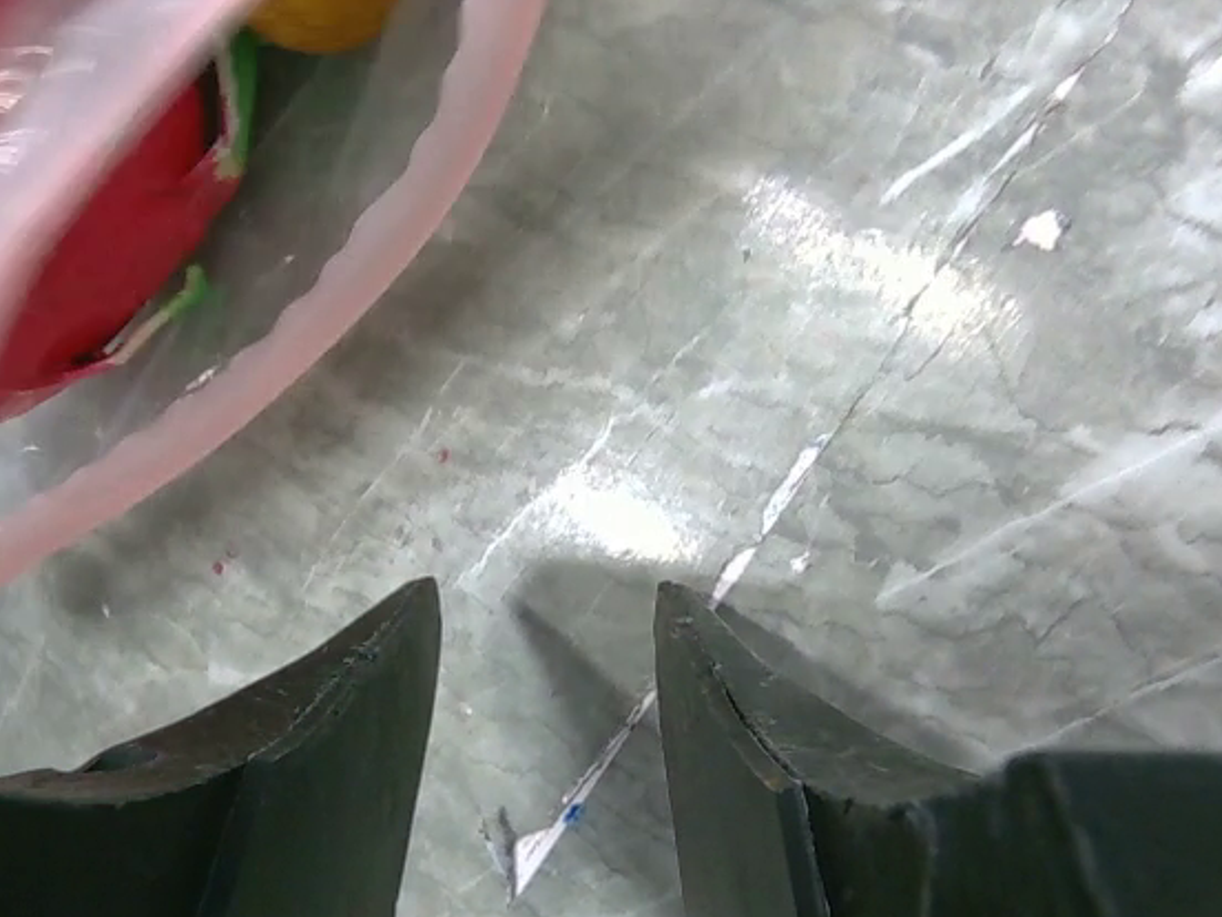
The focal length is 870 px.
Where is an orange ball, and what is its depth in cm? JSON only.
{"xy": [319, 9], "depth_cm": 15.9}
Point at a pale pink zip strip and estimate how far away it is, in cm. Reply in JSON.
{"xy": [308, 315], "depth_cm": 18.3}
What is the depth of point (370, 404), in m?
0.180
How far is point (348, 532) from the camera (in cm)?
18.3
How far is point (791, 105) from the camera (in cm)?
14.1
